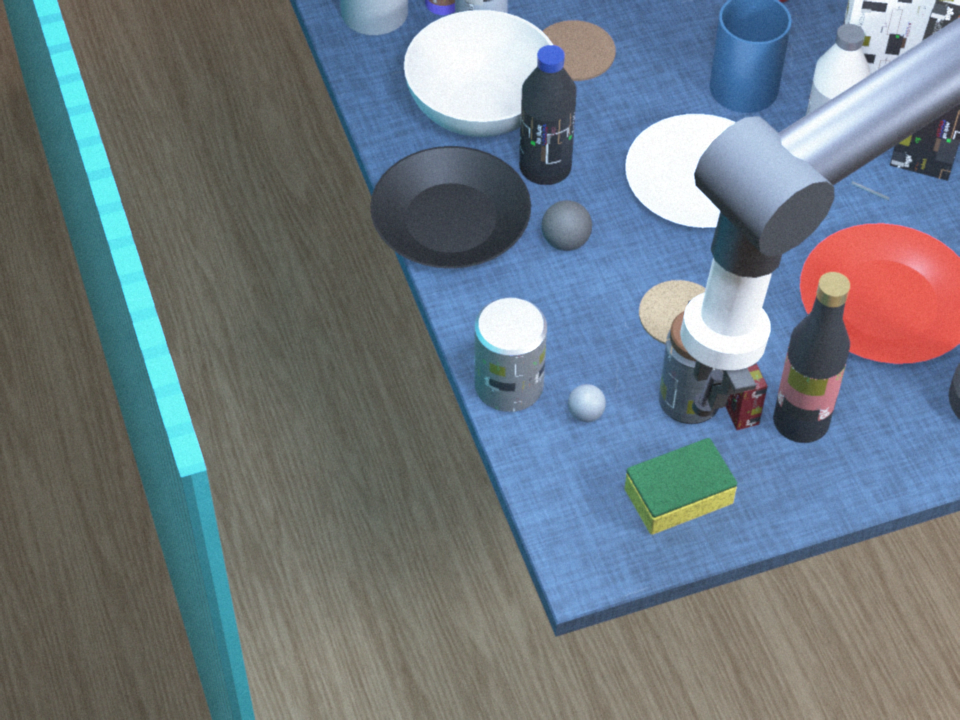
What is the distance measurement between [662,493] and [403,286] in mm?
1227

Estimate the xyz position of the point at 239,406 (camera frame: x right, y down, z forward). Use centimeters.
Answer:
(-36.7, 7.1, 300.2)

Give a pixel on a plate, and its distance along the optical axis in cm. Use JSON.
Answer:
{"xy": [450, 207], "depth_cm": 224.7}

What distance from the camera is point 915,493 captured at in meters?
2.028

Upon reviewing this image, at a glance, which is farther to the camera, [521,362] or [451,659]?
[451,659]

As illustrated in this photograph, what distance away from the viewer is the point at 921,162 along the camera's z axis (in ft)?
7.449

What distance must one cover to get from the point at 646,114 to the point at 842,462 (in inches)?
20.64

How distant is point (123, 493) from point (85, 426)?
138mm

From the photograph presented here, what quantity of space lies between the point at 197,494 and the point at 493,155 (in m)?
0.845

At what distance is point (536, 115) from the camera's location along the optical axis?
7.163ft

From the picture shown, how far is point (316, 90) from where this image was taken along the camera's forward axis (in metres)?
3.393

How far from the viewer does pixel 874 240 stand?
2211 millimetres

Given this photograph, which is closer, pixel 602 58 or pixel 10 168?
pixel 602 58

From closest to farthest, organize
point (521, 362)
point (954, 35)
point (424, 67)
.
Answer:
point (954, 35)
point (521, 362)
point (424, 67)

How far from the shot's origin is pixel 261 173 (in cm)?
328.0

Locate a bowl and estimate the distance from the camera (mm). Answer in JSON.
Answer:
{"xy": [473, 70], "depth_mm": 2369}

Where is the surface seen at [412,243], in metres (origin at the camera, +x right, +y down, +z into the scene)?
(-0.076, -0.131, 2.210)

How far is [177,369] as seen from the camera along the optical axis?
3.042 m

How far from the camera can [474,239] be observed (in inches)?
87.36
